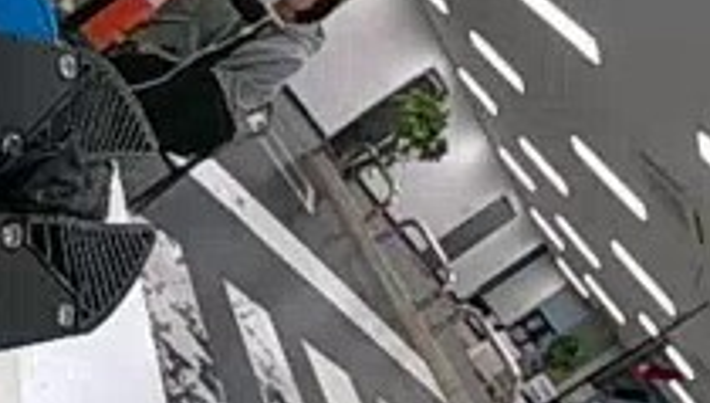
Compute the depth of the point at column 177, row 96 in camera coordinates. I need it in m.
2.41 m
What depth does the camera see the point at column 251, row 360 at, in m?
3.21 m
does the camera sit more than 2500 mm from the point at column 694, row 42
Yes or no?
yes
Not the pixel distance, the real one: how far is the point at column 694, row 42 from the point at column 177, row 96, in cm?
305 cm
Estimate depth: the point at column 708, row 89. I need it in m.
4.26 m
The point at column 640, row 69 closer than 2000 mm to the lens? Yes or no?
no
